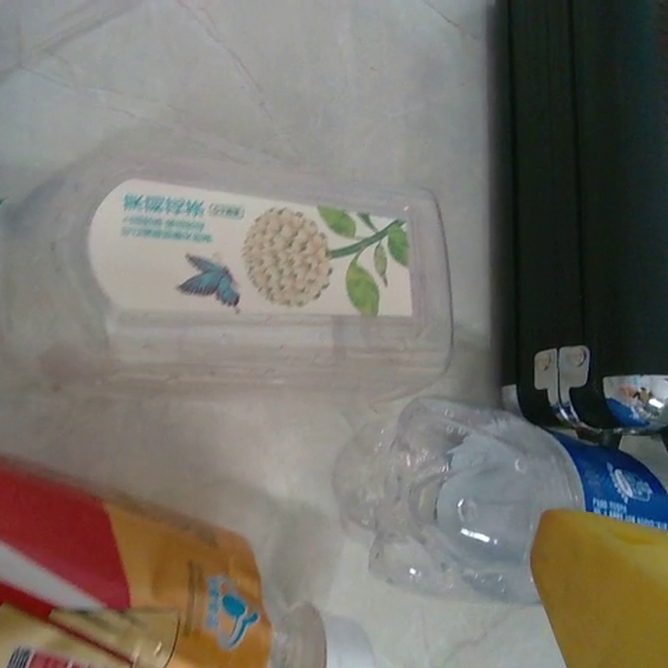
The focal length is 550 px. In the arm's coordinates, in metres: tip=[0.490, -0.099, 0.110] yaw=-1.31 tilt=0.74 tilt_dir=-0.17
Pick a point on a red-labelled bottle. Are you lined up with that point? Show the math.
Red-labelled bottle: pixel (93, 557)
Spot straight below the gripper: (161, 501)
Offset right in the picture ≈ -0.025 m
Offset up in the picture ≈ -0.007 m
Picture right, in the arm's axes = (cos(yaw), sin(yaw)) = (cos(-1.31), sin(-1.31)) = (0.258, -0.966)
Picture up, in the arm's axes = (-sin(yaw), cos(yaw)) = (0.966, 0.258)
Move = offset right × picture right + offset up × picture up = -0.025 × (0.258, -0.966) + (-0.007) × (0.966, 0.258) = (-0.013, 0.022) m
Target = tip + move = (0.490, -0.099) + (-0.013, 0.022) = (0.477, -0.077) m
Length of the move = √((-0.013)² + 0.022²) = 0.026 m
Lined up (within 0.02 m)? 0.026 ≥ 0.02, so no
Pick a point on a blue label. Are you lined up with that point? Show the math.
Blue label: pixel (624, 487)
Spot straight below the gripper: (161, 501)
Offset right in the picture ≈ 0.126 m
Offset up in the picture ≈ 0.003 m
Picture right, in the arm's axes = (cos(yaw), sin(yaw)) = (cos(-1.31), sin(-1.31)) = (0.258, -0.966)
Picture up, in the arm's axes = (-sin(yaw), cos(yaw)) = (0.966, 0.258)
Move = offset right × picture right + offset up × picture up = 0.126 × (0.258, -0.966) + 0.003 × (0.966, 0.258) = (0.035, -0.121) m
Target = tip + move = (0.490, -0.099) + (0.035, -0.121) = (0.525, -0.220) m
Length of the move = √(0.035² + (-0.121)²) = 0.126 m
Lined up (within 0.02 m)? 0.126 ≥ 0.02, so no
